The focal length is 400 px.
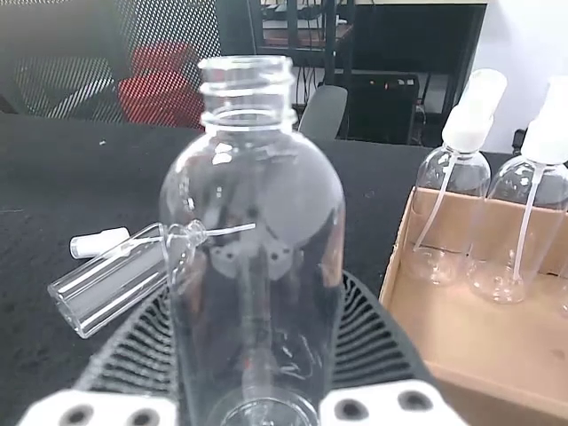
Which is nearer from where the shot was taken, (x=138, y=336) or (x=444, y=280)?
(x=138, y=336)

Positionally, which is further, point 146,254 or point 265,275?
point 146,254

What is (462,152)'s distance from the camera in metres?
0.237

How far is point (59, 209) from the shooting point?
36.6 centimetres

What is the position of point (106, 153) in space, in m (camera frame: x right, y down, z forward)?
(-0.186, -0.059, 0.436)

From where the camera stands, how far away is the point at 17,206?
374 millimetres

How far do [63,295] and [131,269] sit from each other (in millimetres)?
48

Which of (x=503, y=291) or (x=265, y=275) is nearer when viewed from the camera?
(x=265, y=275)

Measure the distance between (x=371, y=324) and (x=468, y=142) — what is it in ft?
0.492

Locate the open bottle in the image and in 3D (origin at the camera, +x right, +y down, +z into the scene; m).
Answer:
(252, 223), at (-0.008, 0.004, 0.118)

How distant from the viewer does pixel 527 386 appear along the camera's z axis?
0.221 m

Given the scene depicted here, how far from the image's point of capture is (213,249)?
4.69 inches

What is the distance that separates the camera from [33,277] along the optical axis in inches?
12.04

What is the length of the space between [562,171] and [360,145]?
22.5 centimetres

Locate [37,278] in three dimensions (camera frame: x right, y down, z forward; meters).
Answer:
(-0.181, 0.053, 0.305)

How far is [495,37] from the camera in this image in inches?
63.16

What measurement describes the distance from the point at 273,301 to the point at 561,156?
18.3 cm

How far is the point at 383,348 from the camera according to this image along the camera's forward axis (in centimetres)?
11.7
